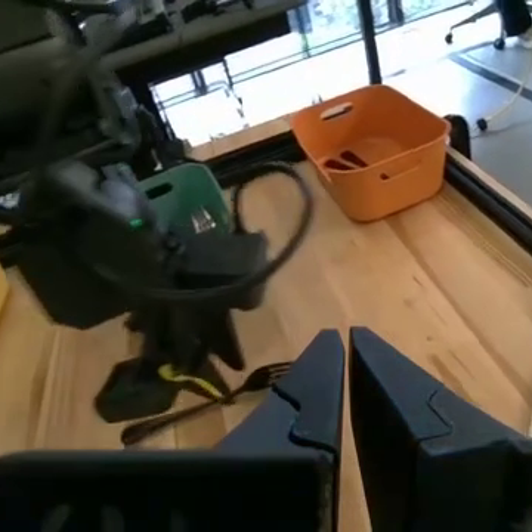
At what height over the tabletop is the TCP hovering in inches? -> 9.9 in.
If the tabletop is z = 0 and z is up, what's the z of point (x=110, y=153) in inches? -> 9.5 in.
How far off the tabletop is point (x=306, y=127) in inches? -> 2.1 in.
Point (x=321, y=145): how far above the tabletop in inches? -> 0.9 in.
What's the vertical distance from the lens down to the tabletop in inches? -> 13.3 in.
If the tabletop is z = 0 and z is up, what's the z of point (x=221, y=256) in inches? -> 5.9 in.
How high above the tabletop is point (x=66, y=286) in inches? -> 8.3 in.
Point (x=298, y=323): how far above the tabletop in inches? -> 0.0 in.
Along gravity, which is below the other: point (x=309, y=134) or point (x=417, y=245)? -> Point (x=417, y=245).
